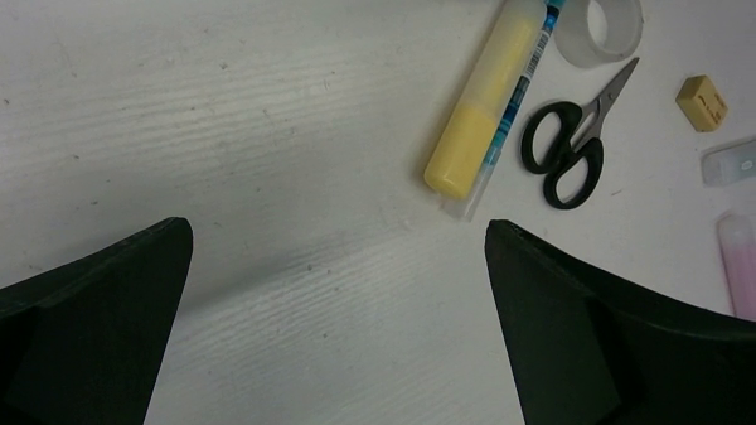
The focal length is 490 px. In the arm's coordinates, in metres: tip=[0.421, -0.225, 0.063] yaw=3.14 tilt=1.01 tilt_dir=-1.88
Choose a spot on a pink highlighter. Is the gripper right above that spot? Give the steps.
Pink highlighter: at (735, 228)
Where the gripper would land: (278, 222)
Offset right in the image ≈ 0.322 m
Offset up in the image ≈ -0.013 m
Image right, in the arm's axes = (cos(yaw), sin(yaw)) = (cos(3.14), sin(3.14)) = (-1.000, 0.002)
Image up, in the arm's axes = (-sin(yaw), cos(yaw)) = (-0.002, -1.000)
Move = offset right × image right + offset up × image up = 0.322 × (-1.000, 0.002) + (-0.013) × (-0.002, -1.000) = (-0.322, 0.014) m
Target = tip + move = (0.421, -0.225) + (-0.322, 0.014) = (0.099, -0.211) m
Length of the move = √((-0.322)² + 0.014²) = 0.322 m
Lined up (within 0.02 m)? 0.322 ≥ 0.02, so no
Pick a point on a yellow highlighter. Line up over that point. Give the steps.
Yellow highlighter: at (455, 163)
Where the gripper would land: (278, 222)
Offset right in the image ≈ 0.078 m
Offset up in the image ≈ 0.025 m
Image right, in the arm's axes = (cos(yaw), sin(yaw)) = (cos(3.14), sin(3.14)) = (-1.000, 0.002)
Image up, in the arm's axes = (-sin(yaw), cos(yaw)) = (-0.002, -1.000)
Move = offset right × image right + offset up × image up = 0.078 × (-1.000, 0.002) + 0.025 × (-0.002, -1.000) = (-0.078, -0.025) m
Target = tip + move = (0.421, -0.225) + (-0.078, -0.025) = (0.343, -0.250) m
Length of the move = √((-0.078)² + (-0.025)²) = 0.082 m
Lined up before moving (within 0.02 m)? 0.082 ≥ 0.02, so no
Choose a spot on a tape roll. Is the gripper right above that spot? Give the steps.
Tape roll: at (586, 49)
Where the gripper would land: (278, 222)
Offset right in the image ≈ 0.169 m
Offset up in the image ≈ 0.089 m
Image right, in the arm's axes = (cos(yaw), sin(yaw)) = (cos(3.14), sin(3.14)) = (-1.000, 0.002)
Image up, in the arm's axes = (-sin(yaw), cos(yaw)) = (-0.002, -1.000)
Move = offset right × image right + offset up × image up = 0.169 × (-1.000, 0.002) + 0.089 × (-0.002, -1.000) = (-0.169, -0.089) m
Target = tip + move = (0.421, -0.225) + (-0.169, -0.089) = (0.252, -0.314) m
Length of the move = √((-0.169)² + (-0.089)²) = 0.191 m
Lined up (within 0.02 m)? 0.191 ≥ 0.02, so no
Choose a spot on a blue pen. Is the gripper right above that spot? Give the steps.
Blue pen: at (463, 209)
Where the gripper would land: (278, 222)
Offset right in the image ≈ 0.092 m
Offset up in the image ≈ 0.003 m
Image right, in the arm's axes = (cos(yaw), sin(yaw)) = (cos(3.14), sin(3.14)) = (-1.000, 0.002)
Image up, in the arm's axes = (-sin(yaw), cos(yaw)) = (-0.002, -1.000)
Move = offset right × image right + offset up × image up = 0.092 × (-1.000, 0.002) + 0.003 × (-0.002, -1.000) = (-0.092, -0.003) m
Target = tip + move = (0.421, -0.225) + (-0.092, -0.003) = (0.329, -0.228) m
Length of the move = √((-0.092)² + (-0.003)²) = 0.092 m
Lined up (within 0.02 m)? 0.092 ≥ 0.02, so no
